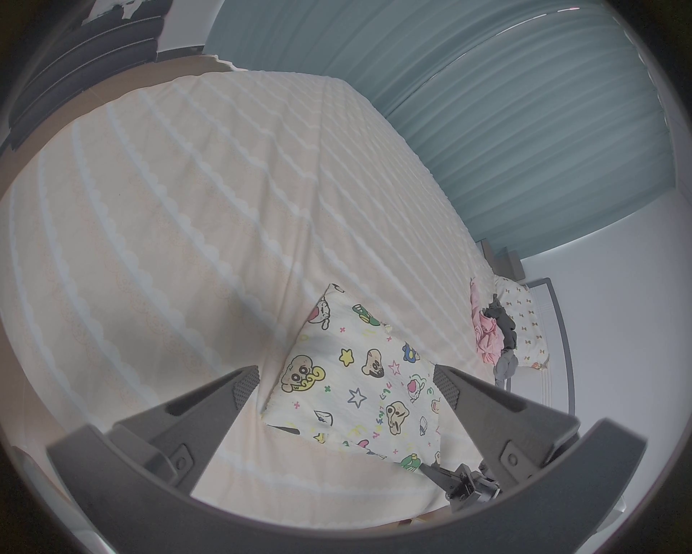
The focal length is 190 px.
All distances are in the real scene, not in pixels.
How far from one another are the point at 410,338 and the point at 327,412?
0.25 m

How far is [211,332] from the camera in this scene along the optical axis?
0.17m

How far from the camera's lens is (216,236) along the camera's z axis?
0.20 metres

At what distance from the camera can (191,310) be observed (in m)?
0.16

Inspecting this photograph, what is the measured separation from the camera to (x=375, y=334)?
0.866 feet

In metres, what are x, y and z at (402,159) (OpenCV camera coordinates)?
(0.253, -0.525, 0.729)

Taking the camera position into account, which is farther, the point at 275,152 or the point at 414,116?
the point at 414,116

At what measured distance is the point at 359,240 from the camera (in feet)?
1.19

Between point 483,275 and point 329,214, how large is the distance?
110.2 centimetres

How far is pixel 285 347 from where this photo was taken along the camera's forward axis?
0.21 m

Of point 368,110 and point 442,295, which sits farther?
point 368,110

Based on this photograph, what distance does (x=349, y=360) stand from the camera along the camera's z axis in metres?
0.22

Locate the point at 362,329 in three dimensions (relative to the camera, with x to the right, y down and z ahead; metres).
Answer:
(0.024, 0.074, 0.256)

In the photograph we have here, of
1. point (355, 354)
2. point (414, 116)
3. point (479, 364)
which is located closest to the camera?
point (355, 354)

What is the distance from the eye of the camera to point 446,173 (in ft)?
3.69

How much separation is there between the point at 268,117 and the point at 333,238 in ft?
1.05

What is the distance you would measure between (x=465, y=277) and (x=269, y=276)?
2.700 feet

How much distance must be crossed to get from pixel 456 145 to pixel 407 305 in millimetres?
1228

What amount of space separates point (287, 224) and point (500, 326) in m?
0.97

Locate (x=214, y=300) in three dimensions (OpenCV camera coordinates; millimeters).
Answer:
(-143, 26, 180)

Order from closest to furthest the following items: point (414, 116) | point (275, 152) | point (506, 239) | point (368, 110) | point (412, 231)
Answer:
1. point (275, 152)
2. point (412, 231)
3. point (368, 110)
4. point (414, 116)
5. point (506, 239)

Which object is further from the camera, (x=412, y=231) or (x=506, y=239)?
(x=506, y=239)

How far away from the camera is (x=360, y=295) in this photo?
32.0cm
